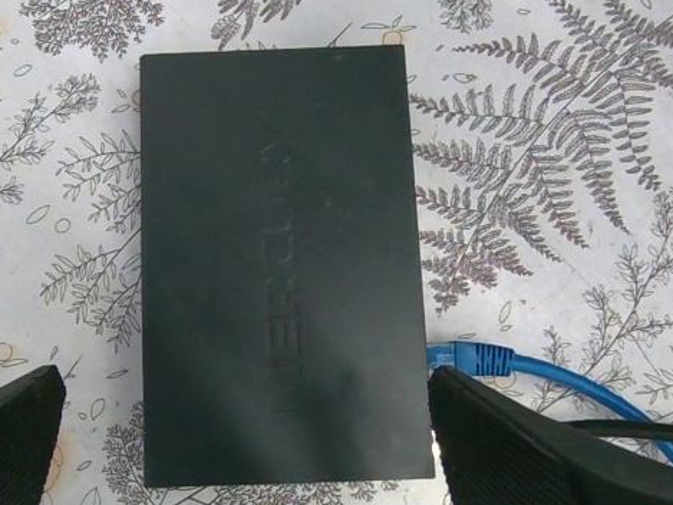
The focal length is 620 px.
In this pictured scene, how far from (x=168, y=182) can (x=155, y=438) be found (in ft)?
0.299

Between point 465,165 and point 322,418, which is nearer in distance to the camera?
point 322,418

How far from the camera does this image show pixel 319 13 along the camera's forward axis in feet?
0.880

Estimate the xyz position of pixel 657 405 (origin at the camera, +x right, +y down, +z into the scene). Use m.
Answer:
(0.123, 0.059, 0.250)

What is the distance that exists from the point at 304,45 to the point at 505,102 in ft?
0.283

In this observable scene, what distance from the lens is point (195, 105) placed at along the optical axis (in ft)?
0.750

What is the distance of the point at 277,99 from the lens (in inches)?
9.14

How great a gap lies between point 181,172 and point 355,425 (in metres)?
0.109

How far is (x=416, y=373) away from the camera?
0.217 metres

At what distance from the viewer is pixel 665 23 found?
28.4 cm

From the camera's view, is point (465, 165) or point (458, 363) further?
point (465, 165)

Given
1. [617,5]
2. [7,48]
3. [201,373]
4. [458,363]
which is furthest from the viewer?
[617,5]

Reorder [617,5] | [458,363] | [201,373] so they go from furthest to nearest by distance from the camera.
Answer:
1. [617,5]
2. [458,363]
3. [201,373]

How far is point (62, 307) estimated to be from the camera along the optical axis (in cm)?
23.1

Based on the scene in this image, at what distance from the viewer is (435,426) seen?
14.5 centimetres

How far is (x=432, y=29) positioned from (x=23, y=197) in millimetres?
184

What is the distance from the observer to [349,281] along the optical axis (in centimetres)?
22.1

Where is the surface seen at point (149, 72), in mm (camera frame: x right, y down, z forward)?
(-70, -68, 229)

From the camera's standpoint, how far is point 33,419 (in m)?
0.120

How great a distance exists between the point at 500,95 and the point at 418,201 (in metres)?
0.058

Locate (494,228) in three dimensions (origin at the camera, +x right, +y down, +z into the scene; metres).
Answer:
(0.062, -0.009, 0.257)

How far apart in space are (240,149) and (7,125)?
10.3cm

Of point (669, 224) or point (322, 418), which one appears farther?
point (669, 224)
